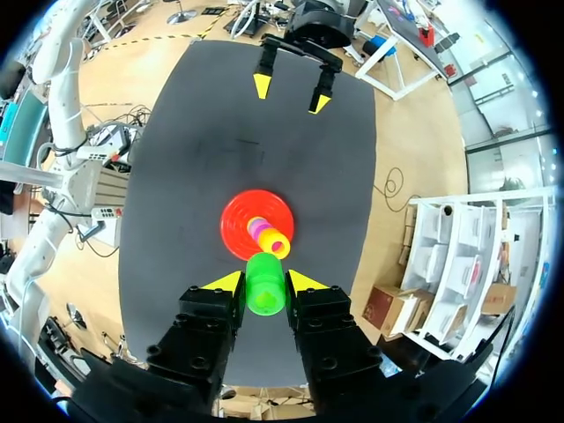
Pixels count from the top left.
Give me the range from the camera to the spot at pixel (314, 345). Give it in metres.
0.064 metres

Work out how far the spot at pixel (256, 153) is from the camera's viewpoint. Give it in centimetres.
44.8 centimetres

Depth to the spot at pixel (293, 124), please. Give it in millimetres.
465 millimetres

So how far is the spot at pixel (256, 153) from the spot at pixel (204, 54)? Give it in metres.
0.402 metres

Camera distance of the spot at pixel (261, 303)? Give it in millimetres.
111 millimetres

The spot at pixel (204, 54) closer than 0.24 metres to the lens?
no

